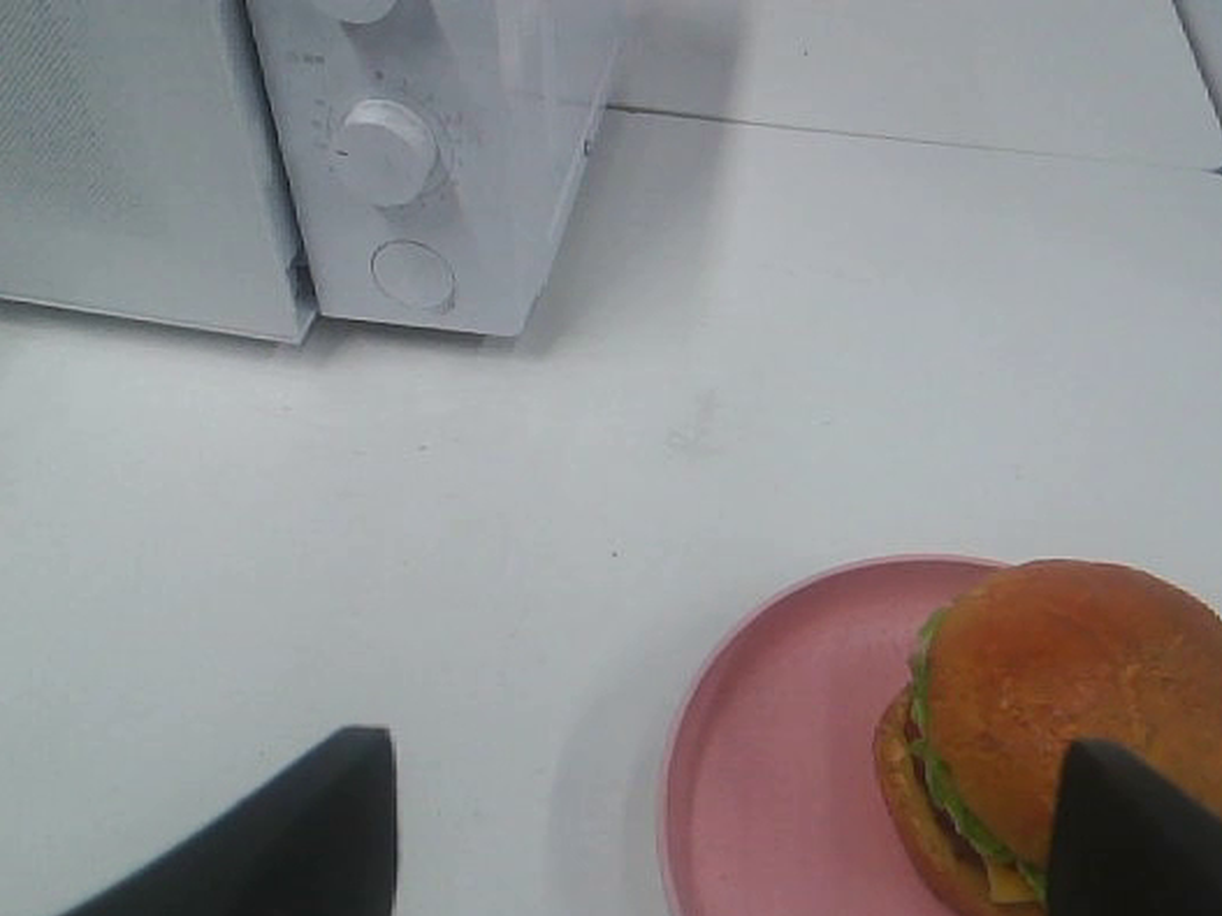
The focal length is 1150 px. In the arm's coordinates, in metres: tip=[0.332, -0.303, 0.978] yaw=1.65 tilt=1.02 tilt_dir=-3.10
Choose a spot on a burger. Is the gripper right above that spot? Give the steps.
Burger: pixel (1074, 699)
Spot straight below the gripper: below the picture
Gap right in the picture ≈ 0.103 m
Gap up in the picture ≈ 0.101 m
Picture right, in the arm's axes = (cos(yaw), sin(yaw)) = (cos(1.65), sin(1.65)) = (-0.079, 0.997)
Picture up, in the arm's axes = (-sin(yaw), cos(yaw)) = (-0.997, -0.079)
Move = gap right · picture right + gap up · picture up = 0.103 · (-0.079, 0.997) + 0.101 · (-0.997, -0.079) = (-0.109, 0.095) m
Target = tip + move = (0.332, -0.303) + (-0.109, 0.095) = (0.223, -0.208) m
Distance to move = √((-0.109)² + 0.095²) = 0.145 m
Lined up (within 0.02 m)? 0.145 ≥ 0.02, so no
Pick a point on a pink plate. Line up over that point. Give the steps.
Pink plate: pixel (773, 891)
Spot straight below the gripper: below the picture
Gap right in the picture ≈ 0.029 m
Gap up in the picture ≈ 0.078 m
Picture right, in the arm's axes = (cos(yaw), sin(yaw)) = (cos(1.65), sin(1.65)) = (-0.079, 0.997)
Picture up, in the arm's axes = (-sin(yaw), cos(yaw)) = (-0.997, -0.079)
Move = gap right · picture right + gap up · picture up = 0.029 · (-0.079, 0.997) + 0.078 · (-0.997, -0.079) = (-0.080, 0.023) m
Target = tip + move = (0.332, -0.303) + (-0.080, 0.023) = (0.252, -0.280) m
Distance to move = √((-0.080)² + 0.023²) = 0.083 m
Already lined up (within 0.02 m)? 0.083 ≥ 0.02, so no
